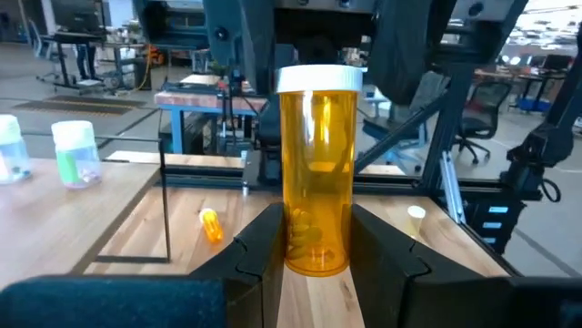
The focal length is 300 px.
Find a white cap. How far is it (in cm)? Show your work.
Location: (304, 77)
Endpoints: (277, 79), (362, 77)
Apparent size = √((362 − 277)² + (79 − 77)²) = 85 px
True size ≈ 2.6 cm
Distance from the camera = focal length × true size / apparent size = 300 × 2.6 / 85 = 9.2 cm
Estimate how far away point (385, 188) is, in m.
0.668
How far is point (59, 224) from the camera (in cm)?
23.8
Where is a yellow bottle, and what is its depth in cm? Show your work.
Location: (318, 87)
Endpoints: (319, 65), (319, 276)
Apparent size = 276 − 65 = 211 px
True size ≈ 6.4 cm
Distance from the camera = focal length × true size / apparent size = 300 × 6.4 / 211 = 9.1 cm
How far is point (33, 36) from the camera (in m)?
4.530
